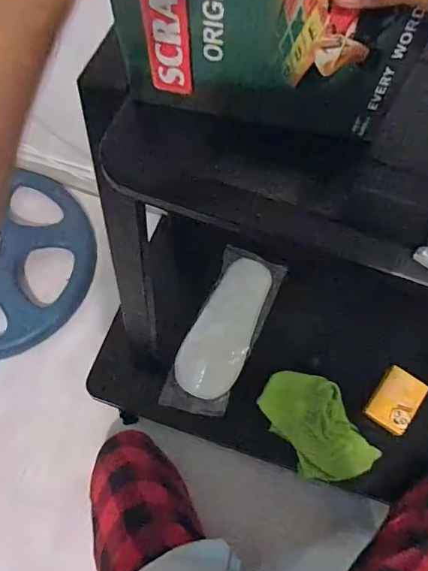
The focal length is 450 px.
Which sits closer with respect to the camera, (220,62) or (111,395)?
(220,62)

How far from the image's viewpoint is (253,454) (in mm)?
700

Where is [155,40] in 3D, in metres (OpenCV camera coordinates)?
(-0.035, -0.148, 0.295)

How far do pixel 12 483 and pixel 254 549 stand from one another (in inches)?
17.47

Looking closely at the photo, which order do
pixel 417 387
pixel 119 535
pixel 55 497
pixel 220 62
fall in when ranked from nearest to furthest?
pixel 220 62 < pixel 119 535 < pixel 417 387 < pixel 55 497

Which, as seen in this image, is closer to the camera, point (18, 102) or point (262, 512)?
point (18, 102)

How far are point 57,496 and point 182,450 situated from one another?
0.263 meters

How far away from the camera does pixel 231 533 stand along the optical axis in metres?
0.656

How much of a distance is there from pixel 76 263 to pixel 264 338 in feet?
1.313

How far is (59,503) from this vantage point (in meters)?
0.785

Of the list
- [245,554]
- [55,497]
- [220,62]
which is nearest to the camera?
[220,62]

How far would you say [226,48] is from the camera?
0.292 m

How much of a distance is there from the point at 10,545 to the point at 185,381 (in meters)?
0.415

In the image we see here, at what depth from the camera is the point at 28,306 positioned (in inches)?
33.94

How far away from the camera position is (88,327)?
2.885 ft

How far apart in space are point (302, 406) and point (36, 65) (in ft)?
2.105

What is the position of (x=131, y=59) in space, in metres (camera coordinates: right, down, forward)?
(-0.056, -0.151, 0.327)

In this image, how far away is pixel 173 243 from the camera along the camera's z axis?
2.665 feet

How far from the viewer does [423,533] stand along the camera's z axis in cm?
53.9

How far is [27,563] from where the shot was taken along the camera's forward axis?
732 millimetres

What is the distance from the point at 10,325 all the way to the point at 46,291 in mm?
89

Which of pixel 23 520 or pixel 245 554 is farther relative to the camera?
pixel 23 520

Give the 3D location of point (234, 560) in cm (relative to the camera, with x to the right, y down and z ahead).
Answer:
(2.8, 36.8, 56.8)
